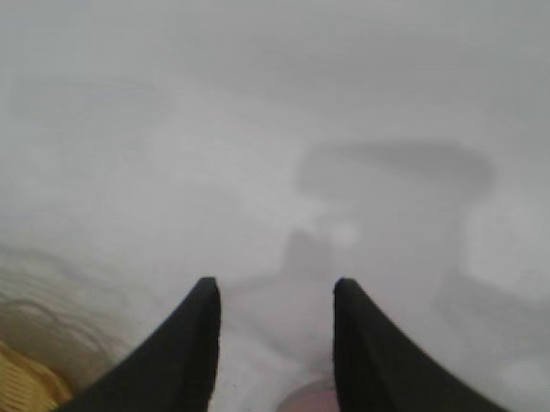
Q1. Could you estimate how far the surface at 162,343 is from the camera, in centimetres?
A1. 8.9 centimetres

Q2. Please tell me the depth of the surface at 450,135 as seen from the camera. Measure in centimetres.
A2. 21.7 centimetres

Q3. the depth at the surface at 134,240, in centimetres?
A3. 25.4 centimetres

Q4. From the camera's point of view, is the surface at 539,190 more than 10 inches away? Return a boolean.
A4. False

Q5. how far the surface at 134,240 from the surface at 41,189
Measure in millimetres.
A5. 62 millimetres

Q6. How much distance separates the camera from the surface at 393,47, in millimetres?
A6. 225 millimetres

